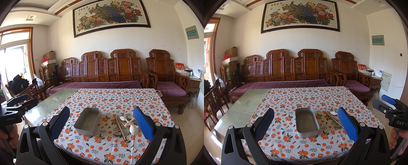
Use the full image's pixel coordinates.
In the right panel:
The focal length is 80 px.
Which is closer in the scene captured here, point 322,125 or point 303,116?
point 322,125

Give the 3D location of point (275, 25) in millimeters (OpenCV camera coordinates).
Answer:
(-681, -1358, 1236)

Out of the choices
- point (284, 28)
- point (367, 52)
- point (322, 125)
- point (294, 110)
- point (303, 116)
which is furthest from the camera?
point (367, 52)

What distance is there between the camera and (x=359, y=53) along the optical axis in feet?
5.074

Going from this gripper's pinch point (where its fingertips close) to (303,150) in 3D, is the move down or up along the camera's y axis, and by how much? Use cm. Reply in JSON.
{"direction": "down", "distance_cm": 27.7}

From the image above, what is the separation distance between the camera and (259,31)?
126.0 cm

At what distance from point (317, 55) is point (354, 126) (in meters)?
1.623

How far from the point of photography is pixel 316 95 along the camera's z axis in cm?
79.2

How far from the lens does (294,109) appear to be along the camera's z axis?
0.595m

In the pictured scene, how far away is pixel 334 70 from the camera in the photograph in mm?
1579

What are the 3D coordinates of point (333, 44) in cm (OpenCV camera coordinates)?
(62.5, -93.4, 148.8)

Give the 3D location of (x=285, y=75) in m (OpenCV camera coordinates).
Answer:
(-0.424, -0.223, 1.567)

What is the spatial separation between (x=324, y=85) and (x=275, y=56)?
3.817 feet

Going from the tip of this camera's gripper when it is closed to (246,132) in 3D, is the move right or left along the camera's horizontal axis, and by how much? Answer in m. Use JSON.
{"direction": "left", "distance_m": 0.059}

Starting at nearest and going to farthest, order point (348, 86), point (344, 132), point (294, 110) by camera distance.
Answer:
point (344, 132) → point (294, 110) → point (348, 86)

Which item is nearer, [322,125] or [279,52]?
[322,125]

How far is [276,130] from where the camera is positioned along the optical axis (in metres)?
0.397

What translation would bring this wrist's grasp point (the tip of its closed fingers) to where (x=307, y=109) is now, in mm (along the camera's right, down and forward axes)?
(9, 132, 409)

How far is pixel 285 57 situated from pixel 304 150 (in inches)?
62.20

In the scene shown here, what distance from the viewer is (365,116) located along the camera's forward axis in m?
0.458

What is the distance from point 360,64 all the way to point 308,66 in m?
1.308

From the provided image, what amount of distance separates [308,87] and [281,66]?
2.407 feet

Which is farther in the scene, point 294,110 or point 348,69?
point 348,69

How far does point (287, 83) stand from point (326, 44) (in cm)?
116.6

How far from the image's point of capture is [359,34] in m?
1.354

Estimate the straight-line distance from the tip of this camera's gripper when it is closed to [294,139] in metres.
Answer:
0.339

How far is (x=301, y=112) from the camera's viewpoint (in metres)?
0.544
